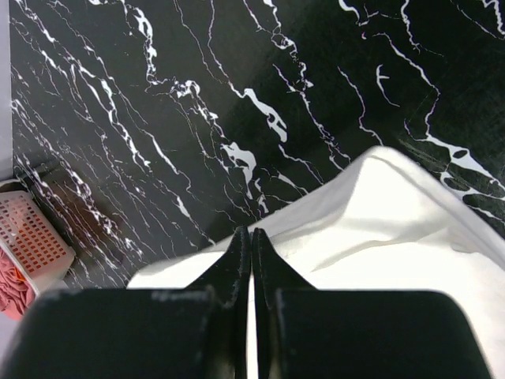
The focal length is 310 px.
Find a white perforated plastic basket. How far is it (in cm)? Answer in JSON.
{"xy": [37, 250], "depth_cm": 63.3}
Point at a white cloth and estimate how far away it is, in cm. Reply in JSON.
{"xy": [381, 228], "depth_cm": 19.8}
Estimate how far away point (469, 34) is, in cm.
15.5
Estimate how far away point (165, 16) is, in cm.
25.7
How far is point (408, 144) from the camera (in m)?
0.194
